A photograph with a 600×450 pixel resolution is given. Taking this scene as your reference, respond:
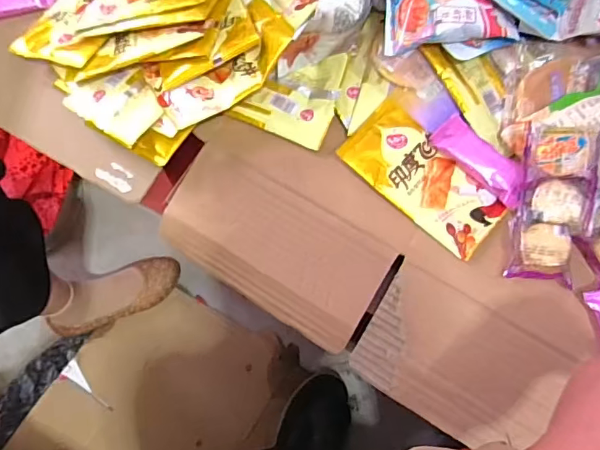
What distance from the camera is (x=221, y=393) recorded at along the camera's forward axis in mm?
847

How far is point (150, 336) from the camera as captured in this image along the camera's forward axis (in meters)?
0.881

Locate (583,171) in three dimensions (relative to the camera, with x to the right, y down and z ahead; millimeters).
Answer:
(236, -44, 420)

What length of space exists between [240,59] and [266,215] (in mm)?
157

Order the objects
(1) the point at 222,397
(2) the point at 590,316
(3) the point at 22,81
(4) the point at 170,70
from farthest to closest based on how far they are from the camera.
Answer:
1. (1) the point at 222,397
2. (3) the point at 22,81
3. (4) the point at 170,70
4. (2) the point at 590,316

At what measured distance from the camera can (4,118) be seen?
0.538 metres

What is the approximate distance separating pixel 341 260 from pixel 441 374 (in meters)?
0.133

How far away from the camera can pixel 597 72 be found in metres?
0.461

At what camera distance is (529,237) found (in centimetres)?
42.9

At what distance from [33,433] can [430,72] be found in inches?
33.19

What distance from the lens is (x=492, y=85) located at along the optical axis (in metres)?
0.487

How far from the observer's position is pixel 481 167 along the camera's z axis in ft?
1.474

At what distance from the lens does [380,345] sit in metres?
0.443

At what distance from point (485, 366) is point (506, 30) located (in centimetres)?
30.4

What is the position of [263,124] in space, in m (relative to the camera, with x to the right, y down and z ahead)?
(-0.037, -0.100, 0.490)

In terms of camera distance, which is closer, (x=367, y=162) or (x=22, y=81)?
(x=367, y=162)

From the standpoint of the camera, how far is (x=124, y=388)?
0.855 meters

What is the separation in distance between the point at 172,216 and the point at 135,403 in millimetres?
509

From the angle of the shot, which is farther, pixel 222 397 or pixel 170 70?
pixel 222 397

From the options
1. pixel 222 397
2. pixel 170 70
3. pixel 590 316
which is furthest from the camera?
pixel 222 397

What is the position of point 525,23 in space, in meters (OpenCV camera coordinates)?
(0.204, -0.182, 0.456)

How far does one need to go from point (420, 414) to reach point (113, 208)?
715 mm

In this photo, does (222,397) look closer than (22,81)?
No
